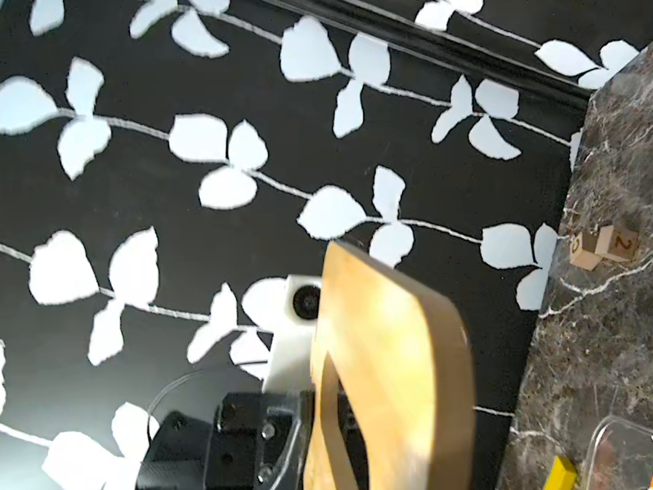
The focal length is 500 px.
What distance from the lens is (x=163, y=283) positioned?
796mm

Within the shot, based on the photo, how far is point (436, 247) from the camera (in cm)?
78.4

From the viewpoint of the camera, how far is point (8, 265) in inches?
31.83

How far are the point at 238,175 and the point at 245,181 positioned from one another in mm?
13

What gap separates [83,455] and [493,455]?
23.42 inches

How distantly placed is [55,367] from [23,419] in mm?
75

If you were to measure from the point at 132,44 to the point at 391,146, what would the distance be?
426 millimetres

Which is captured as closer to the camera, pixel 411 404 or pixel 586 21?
pixel 411 404

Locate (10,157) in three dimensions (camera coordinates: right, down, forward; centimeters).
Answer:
(-45.3, -12.1, 82.6)

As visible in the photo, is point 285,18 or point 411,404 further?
point 285,18

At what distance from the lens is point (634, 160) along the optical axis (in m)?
0.547

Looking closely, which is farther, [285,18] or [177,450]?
[285,18]

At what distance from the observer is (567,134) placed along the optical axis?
798mm

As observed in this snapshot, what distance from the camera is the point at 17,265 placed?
80.8cm

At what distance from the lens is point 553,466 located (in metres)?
0.517

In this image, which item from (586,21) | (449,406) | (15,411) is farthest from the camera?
(15,411)

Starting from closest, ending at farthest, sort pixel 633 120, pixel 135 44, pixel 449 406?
pixel 449 406 → pixel 633 120 → pixel 135 44

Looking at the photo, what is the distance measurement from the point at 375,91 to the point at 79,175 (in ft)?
1.522

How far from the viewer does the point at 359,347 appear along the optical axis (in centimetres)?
14.6

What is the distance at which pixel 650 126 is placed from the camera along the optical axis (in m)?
0.529

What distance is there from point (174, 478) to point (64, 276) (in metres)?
0.536

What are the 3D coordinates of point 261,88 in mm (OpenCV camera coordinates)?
(-94, -231, 819)

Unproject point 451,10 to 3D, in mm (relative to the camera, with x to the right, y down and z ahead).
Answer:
(191, -329, 729)
